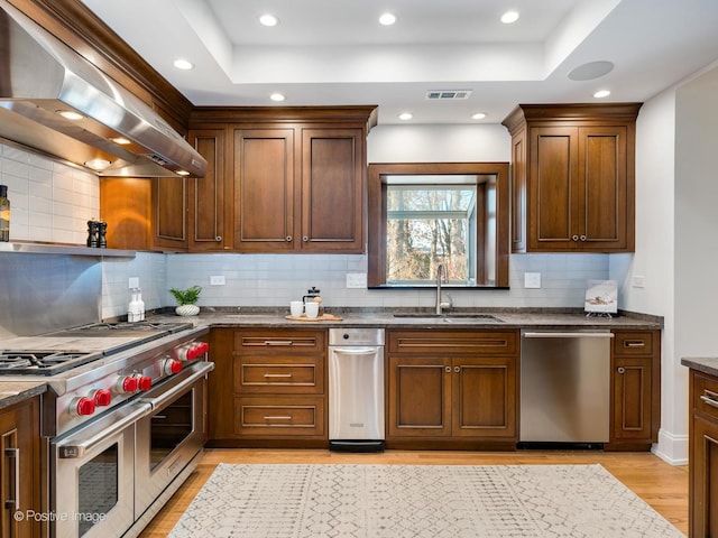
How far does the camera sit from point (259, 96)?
318 cm

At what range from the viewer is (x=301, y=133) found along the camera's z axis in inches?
133

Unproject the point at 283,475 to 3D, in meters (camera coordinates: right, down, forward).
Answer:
(-0.48, 1.30, 2.74)

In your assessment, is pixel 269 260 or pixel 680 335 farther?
pixel 269 260

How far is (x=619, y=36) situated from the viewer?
2.34 meters

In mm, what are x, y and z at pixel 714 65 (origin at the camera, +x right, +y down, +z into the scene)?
(2164, -1241, 2656)

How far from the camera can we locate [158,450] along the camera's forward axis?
222 centimetres

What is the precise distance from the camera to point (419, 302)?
3725 mm

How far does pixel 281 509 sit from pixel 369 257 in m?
2.03

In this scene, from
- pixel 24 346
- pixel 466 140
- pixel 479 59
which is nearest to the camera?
pixel 24 346

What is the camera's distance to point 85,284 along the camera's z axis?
268 centimetres

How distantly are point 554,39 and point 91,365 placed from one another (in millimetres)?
3091

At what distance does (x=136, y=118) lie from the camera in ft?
6.05

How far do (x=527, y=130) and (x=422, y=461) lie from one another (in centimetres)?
258

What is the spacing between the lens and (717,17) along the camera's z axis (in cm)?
214

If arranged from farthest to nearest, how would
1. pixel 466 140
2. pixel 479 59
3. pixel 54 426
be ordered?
pixel 466 140 > pixel 479 59 > pixel 54 426

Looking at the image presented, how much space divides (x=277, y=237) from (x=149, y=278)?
108 centimetres

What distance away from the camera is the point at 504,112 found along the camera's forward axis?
3.46 m

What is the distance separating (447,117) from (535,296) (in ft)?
5.51

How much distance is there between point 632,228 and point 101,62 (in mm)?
3697

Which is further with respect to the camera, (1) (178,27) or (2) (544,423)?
(2) (544,423)

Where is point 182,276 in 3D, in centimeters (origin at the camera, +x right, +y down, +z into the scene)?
(-150, 6, 371)
